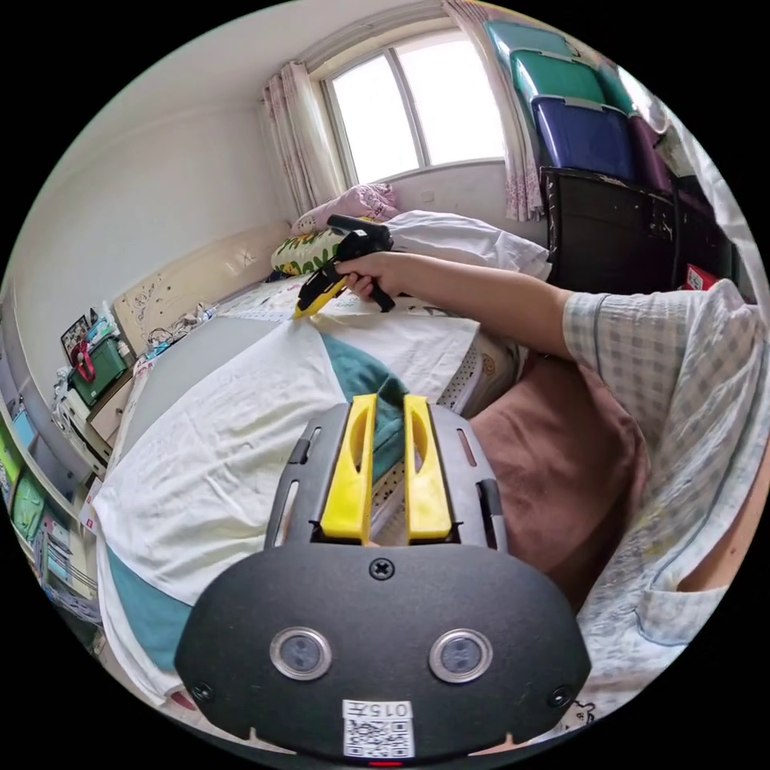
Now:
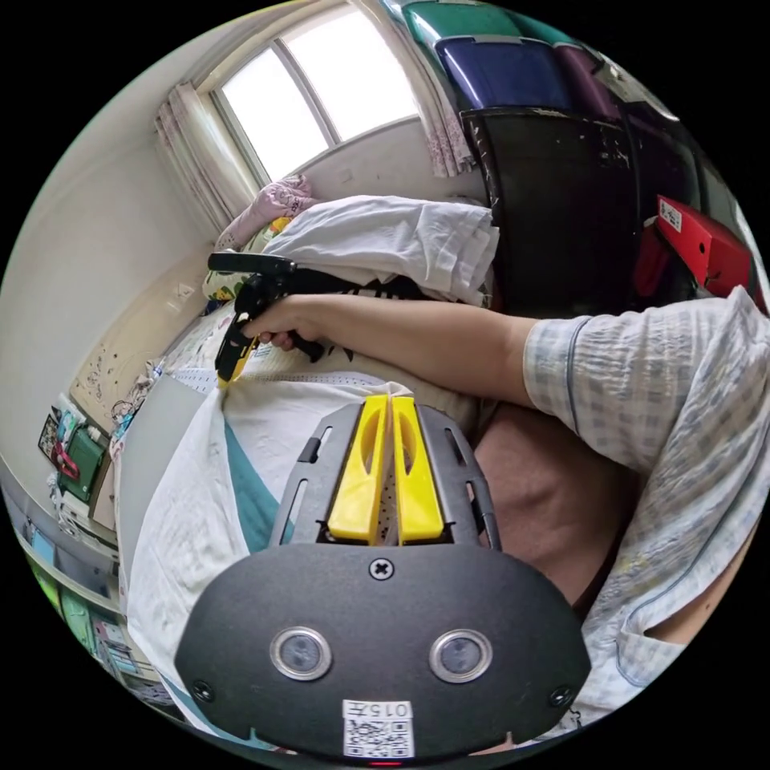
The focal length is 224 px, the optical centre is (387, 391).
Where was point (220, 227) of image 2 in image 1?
[301, 209]
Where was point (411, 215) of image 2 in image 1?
[493, 235]
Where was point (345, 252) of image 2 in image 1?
[441, 246]
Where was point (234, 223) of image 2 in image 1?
[319, 209]
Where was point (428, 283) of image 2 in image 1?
hidden
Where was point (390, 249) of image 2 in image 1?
[476, 252]
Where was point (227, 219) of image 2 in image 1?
[310, 204]
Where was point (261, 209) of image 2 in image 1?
[349, 204]
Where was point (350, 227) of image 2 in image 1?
[448, 231]
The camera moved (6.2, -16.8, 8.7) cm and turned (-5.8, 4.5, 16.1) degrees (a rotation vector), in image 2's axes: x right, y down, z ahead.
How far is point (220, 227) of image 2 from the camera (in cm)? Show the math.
Match in image 1: (301, 209)
Lens distortion: too large to triangulate
Depth ≈ 165.1 cm
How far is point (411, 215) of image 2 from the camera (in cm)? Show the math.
Match in image 1: (493, 235)
Lens distortion: too large to triangulate
Depth ≈ 32.3 cm
